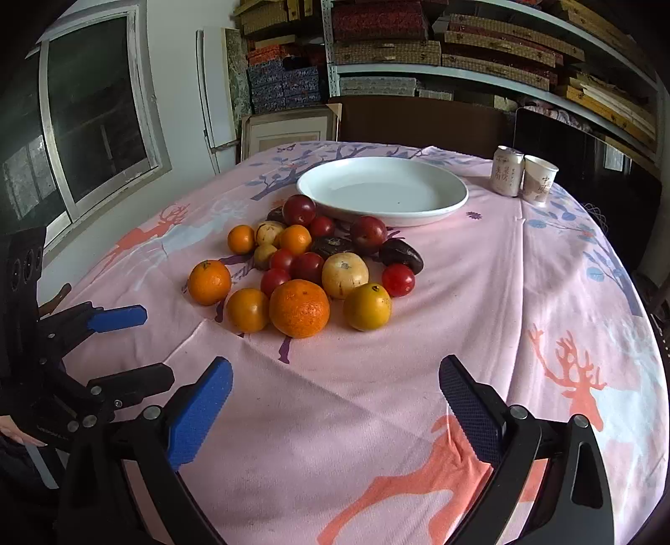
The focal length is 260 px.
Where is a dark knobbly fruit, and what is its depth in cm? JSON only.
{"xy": [394, 250], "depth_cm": 23.0}
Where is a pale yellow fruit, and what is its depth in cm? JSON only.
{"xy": [345, 271], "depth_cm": 21.7}
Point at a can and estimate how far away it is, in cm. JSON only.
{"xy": [508, 161], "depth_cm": 34.9}
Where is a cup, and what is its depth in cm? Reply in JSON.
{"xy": [538, 171], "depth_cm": 32.0}
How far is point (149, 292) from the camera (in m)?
0.256
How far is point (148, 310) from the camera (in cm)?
23.5
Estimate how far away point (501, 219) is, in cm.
32.5
